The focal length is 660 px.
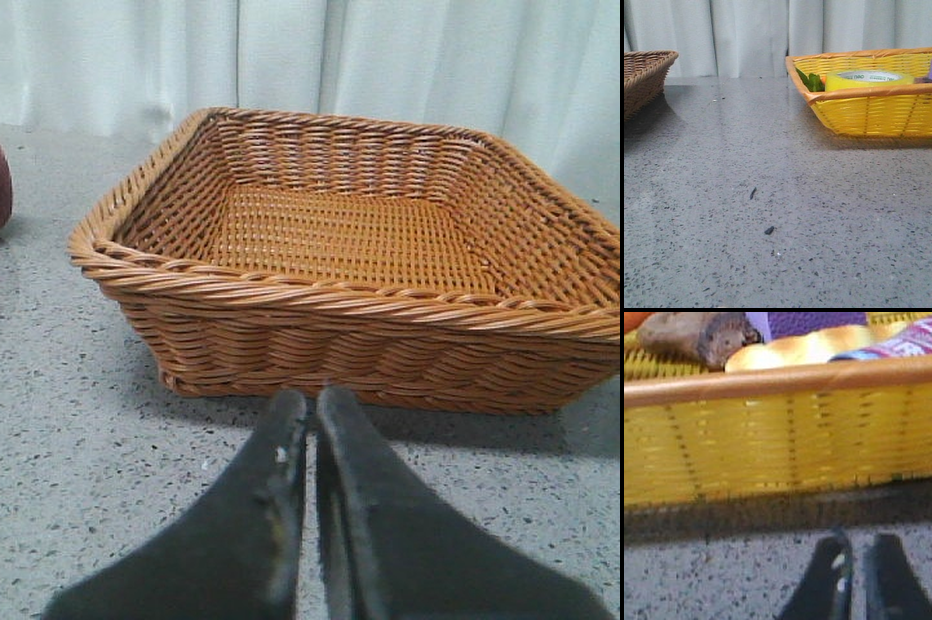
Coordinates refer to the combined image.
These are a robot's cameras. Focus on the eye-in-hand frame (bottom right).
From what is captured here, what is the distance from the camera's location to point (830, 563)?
102mm

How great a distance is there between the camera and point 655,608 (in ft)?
0.804

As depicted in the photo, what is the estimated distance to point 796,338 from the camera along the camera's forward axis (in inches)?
13.14

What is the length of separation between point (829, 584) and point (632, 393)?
0.145 m

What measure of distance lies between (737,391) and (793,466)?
0.170 feet

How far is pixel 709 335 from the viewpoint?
385 millimetres

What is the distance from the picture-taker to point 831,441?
24.9cm

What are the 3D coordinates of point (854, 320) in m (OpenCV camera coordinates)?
(0.044, -0.084, 0.375)

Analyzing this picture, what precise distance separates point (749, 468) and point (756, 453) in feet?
0.033

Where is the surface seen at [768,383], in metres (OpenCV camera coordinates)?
(-0.003, -0.027, 0.218)

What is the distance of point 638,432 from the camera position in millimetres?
244

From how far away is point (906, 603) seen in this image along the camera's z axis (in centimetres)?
9.0

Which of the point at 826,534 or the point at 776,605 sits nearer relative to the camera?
the point at 776,605

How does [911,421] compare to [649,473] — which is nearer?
[911,421]

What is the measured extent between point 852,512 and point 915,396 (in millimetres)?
71

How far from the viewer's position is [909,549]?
0.834 ft
